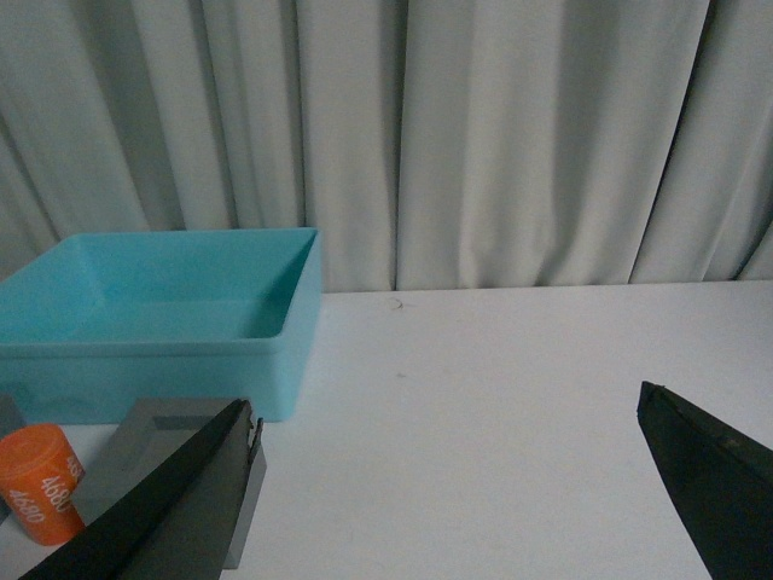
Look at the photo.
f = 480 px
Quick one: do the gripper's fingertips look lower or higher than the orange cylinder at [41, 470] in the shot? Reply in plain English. In the shot, the gripper's fingertips appear higher than the orange cylinder at [41, 470].
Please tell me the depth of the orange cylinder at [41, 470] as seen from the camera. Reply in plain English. The orange cylinder at [41, 470] is at a depth of 32.3 cm.
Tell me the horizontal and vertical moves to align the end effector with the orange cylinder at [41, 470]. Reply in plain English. Centering the claw on the orange cylinder at [41, 470] means moving it 24.3 cm left and 19.5 cm down.
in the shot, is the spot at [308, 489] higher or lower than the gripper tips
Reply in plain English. The spot at [308, 489] is lower in the shot.
